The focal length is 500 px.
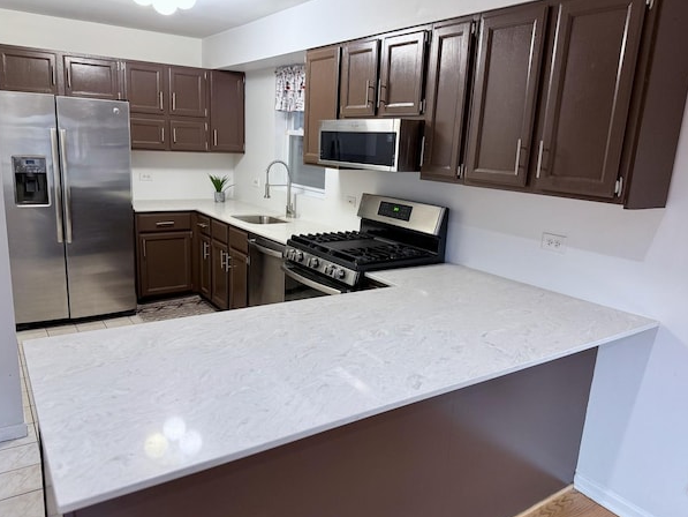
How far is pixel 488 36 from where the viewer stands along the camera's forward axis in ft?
7.18

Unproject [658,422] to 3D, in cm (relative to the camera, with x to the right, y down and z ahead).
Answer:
(129, 67, 205)

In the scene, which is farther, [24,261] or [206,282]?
[206,282]

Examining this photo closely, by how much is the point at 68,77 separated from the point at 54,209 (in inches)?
47.3

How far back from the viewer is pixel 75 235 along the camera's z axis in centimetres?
392

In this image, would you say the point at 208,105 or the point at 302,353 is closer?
the point at 302,353

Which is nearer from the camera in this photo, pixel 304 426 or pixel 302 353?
pixel 304 426

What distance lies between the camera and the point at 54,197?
3757 millimetres

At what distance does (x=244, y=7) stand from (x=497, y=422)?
3366 mm

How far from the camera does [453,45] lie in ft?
7.69

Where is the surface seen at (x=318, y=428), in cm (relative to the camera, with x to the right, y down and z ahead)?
(-6, 40, 117)

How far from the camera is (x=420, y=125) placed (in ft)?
8.34

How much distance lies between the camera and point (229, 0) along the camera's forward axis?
11.6ft

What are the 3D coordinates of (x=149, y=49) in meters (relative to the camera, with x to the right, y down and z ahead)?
(-1.88, -2.02, 4.77)

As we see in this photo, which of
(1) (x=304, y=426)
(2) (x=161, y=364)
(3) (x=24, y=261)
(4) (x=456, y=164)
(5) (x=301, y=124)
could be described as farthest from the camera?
(5) (x=301, y=124)

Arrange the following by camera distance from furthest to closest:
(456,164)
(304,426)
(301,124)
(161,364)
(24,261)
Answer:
(301,124) > (24,261) > (456,164) > (161,364) > (304,426)

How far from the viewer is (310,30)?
3.49 m

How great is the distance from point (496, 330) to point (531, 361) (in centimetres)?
25

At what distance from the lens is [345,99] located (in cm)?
301

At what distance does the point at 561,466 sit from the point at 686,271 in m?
1.03

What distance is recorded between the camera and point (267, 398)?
1.27 m

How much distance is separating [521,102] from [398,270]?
3.33 ft

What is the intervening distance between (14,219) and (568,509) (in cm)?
400
